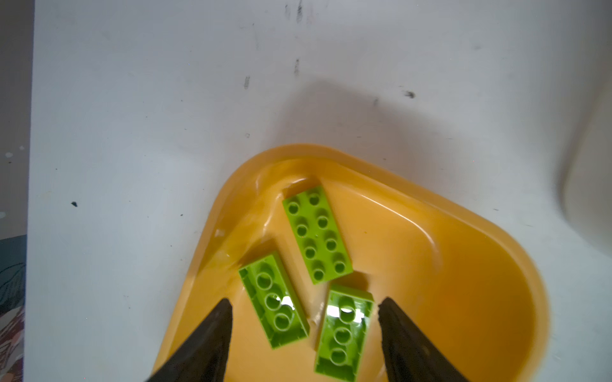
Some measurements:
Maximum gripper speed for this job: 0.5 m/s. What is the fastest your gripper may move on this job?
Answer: 0.5 m/s
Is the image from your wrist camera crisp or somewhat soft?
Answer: Somewhat soft and blurry
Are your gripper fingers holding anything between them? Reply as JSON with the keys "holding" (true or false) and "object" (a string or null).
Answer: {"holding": true, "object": "green block"}
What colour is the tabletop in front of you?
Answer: White
Estimate depth: the mustard yellow container seen at column 431, row 204.
Answer: 9.5 centimetres
